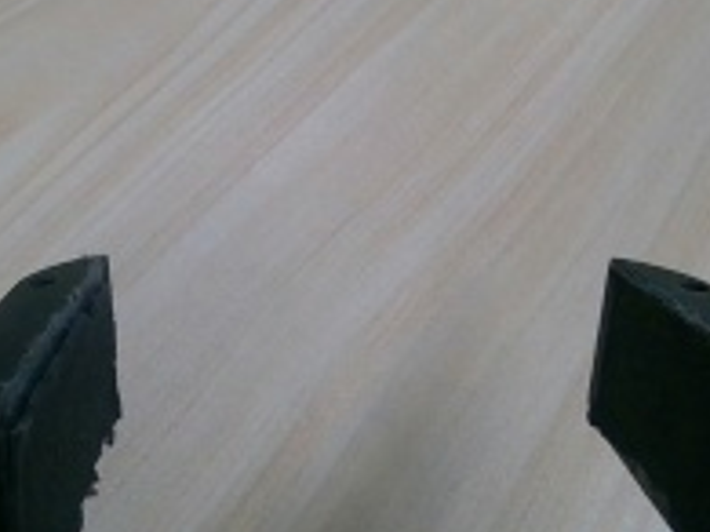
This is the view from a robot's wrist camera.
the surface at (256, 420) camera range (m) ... 0.148
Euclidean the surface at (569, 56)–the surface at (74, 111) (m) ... 0.130
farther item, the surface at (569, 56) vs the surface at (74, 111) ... surface at (569, 56)
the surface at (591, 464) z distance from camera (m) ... 0.154
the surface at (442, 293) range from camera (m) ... 0.170
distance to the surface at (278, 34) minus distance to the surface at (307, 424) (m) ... 0.056
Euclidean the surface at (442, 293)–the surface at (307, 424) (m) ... 0.042
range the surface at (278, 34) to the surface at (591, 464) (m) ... 0.128
